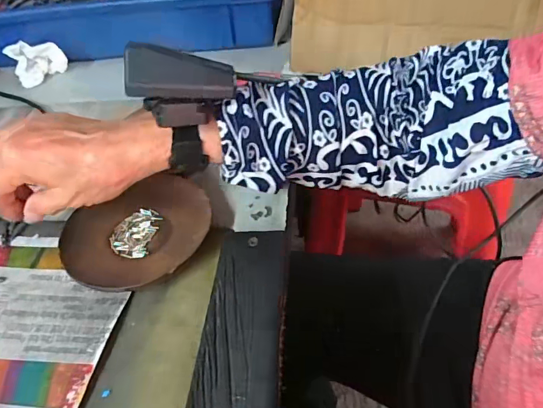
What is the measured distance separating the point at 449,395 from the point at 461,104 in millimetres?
279

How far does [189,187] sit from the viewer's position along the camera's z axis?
0.359 m

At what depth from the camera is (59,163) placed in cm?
28.0

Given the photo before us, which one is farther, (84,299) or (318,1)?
(318,1)

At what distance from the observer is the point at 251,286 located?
296 millimetres

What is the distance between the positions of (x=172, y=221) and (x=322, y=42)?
272mm

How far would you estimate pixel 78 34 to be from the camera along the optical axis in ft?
1.782

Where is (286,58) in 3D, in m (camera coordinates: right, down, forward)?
(0.020, -0.192, 0.564)

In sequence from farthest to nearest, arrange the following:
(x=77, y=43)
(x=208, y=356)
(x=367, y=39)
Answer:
(x=77, y=43) → (x=367, y=39) → (x=208, y=356)

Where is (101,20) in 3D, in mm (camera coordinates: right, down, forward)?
(-207, -223, 527)

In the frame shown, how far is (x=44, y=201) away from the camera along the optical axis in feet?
1.017

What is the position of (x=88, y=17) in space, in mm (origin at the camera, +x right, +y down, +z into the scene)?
(-221, -225, 523)

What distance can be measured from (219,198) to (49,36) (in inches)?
14.30

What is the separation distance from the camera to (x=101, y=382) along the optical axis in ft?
0.863

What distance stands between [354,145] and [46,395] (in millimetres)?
260

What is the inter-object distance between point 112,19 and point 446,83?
0.420 m

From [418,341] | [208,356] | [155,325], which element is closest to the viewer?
[208,356]

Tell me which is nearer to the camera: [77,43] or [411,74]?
[411,74]

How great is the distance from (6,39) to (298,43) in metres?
0.367

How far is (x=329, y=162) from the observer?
322 millimetres

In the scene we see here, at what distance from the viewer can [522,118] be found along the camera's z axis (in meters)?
0.238

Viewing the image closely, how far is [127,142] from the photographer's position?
28.9 centimetres

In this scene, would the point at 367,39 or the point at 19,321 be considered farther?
the point at 367,39
